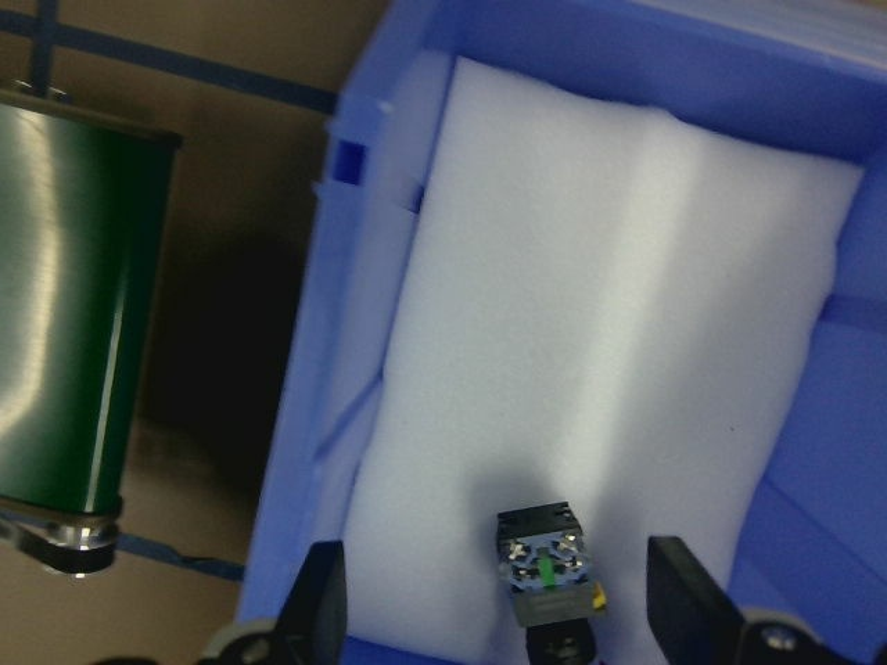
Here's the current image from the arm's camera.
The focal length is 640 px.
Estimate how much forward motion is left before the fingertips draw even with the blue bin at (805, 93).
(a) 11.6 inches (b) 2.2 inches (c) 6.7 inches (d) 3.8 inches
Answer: (d)
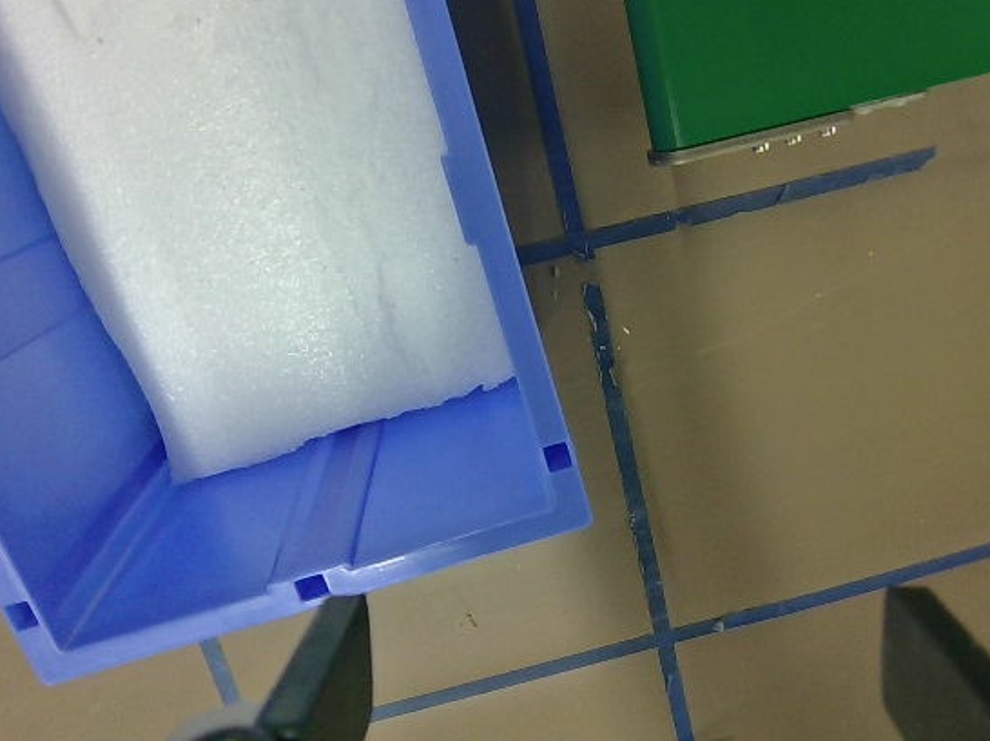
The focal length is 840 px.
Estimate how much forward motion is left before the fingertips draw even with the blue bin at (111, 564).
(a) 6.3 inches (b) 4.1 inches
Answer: (a)
